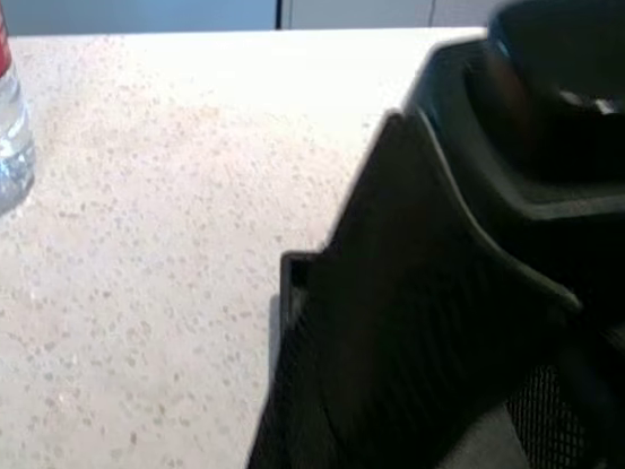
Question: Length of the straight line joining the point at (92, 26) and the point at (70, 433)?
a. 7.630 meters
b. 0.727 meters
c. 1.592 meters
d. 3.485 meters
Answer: c

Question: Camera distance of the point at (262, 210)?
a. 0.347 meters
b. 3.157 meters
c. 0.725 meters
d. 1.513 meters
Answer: a

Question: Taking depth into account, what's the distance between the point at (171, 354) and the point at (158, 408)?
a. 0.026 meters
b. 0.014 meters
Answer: a

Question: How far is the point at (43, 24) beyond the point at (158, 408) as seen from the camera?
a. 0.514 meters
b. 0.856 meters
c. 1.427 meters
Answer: c

